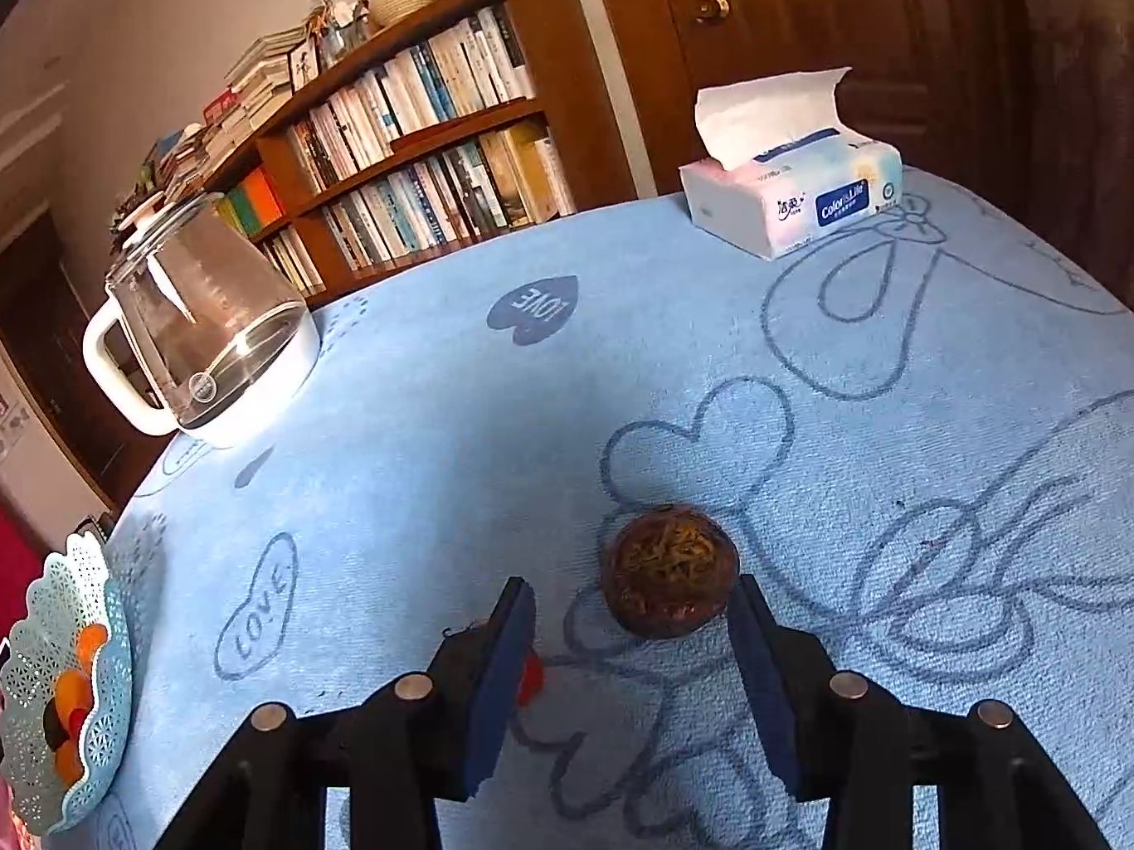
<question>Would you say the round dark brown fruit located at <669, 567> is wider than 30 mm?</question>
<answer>yes</answer>
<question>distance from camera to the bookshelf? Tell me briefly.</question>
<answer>Maybe 828 mm.</answer>
